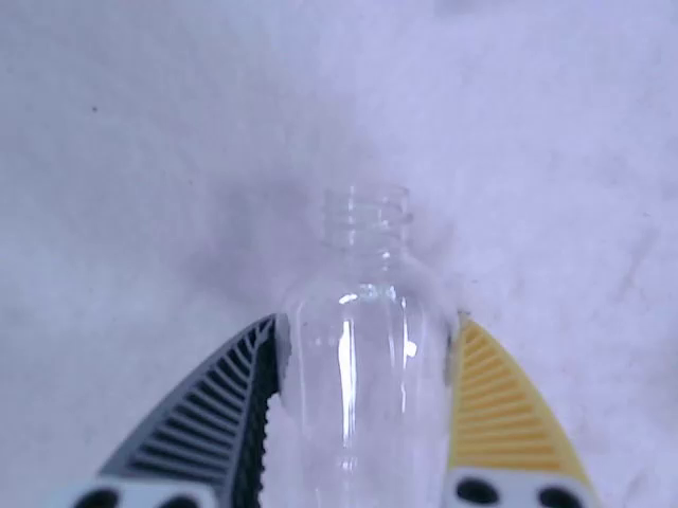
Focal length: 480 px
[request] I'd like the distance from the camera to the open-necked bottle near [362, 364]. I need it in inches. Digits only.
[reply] 5.1
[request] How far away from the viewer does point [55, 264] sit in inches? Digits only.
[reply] 5.1
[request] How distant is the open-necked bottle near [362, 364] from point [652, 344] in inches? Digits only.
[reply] 3.8
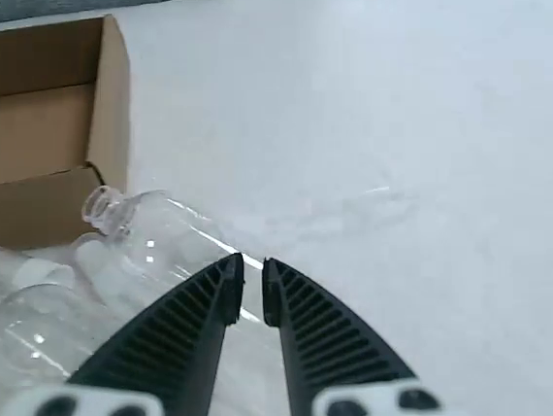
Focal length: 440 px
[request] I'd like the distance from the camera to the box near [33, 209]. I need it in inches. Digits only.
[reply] 8.1
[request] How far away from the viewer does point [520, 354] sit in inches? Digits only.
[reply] 7.5
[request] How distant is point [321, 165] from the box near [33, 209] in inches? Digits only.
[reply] 6.0
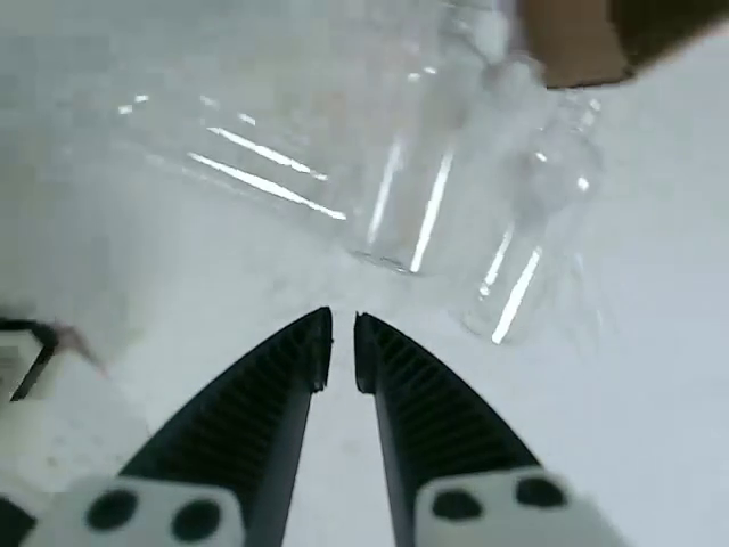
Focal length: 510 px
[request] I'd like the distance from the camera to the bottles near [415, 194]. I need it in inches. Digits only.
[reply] 9.8
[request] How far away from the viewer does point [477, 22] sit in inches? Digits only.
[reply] 9.6
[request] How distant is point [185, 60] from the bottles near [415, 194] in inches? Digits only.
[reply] 4.5
